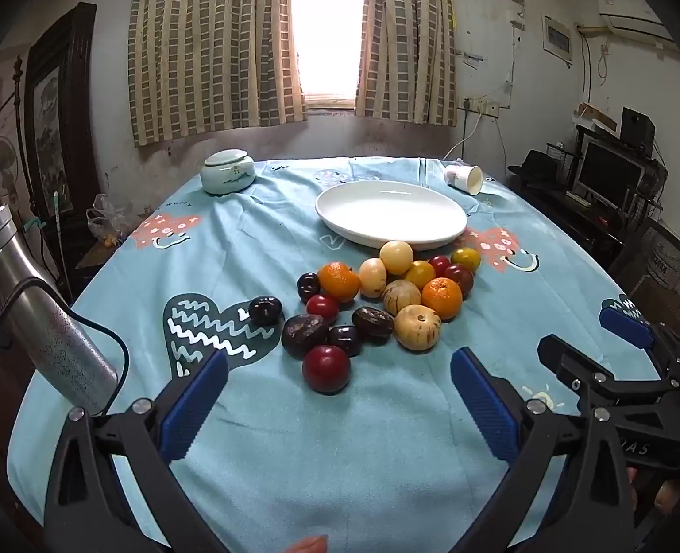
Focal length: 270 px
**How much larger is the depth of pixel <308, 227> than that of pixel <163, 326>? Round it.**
Roughly 7 in.

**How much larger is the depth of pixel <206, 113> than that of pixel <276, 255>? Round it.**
Roughly 23 in.

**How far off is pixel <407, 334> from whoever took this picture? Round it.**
Roughly 9 in.

